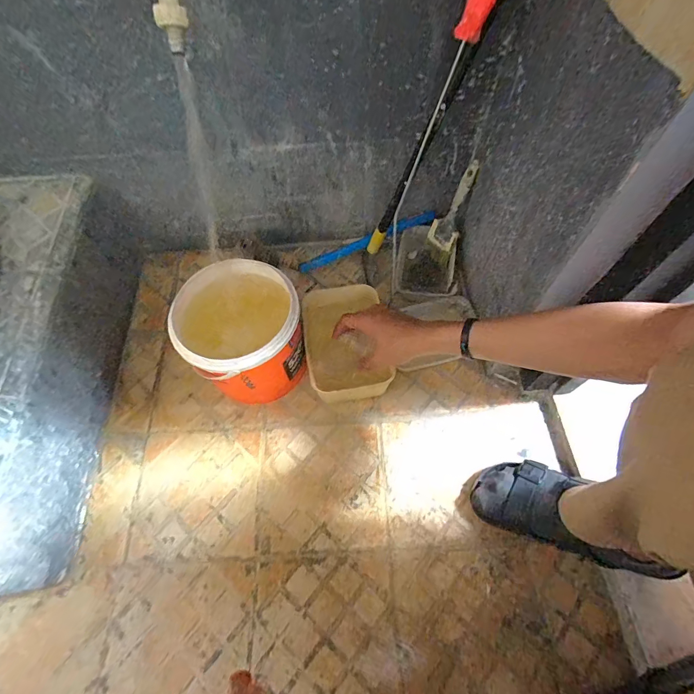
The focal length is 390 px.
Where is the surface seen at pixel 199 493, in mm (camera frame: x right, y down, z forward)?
(-235, 234, 621)

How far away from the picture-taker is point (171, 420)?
2.243ft

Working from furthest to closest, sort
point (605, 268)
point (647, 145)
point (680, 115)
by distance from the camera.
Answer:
point (605, 268)
point (647, 145)
point (680, 115)

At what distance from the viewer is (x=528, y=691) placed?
499mm

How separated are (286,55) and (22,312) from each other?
520 mm

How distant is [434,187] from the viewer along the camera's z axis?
0.746 meters

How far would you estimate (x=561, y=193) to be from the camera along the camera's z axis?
1.424 feet

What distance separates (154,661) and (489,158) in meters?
0.886

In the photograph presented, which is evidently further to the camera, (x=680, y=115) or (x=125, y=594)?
(x=125, y=594)

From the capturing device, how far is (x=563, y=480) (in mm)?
558

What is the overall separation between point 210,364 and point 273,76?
432 millimetres

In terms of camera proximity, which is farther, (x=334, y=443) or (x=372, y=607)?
(x=334, y=443)

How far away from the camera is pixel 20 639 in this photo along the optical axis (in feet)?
1.773

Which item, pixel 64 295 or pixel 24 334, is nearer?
pixel 24 334

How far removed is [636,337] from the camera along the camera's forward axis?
1.161 ft

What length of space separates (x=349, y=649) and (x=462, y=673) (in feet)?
0.497

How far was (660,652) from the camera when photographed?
1.618 ft

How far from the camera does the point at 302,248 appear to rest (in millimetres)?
853

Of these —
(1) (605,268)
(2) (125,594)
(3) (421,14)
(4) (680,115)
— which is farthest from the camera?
(2) (125,594)

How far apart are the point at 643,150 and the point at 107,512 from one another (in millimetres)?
810

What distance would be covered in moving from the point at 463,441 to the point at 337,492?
0.226 m

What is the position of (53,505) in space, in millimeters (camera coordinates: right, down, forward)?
(-411, 222, 545)

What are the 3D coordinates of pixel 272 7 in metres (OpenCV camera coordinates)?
(-0.097, -0.442, 0.498)
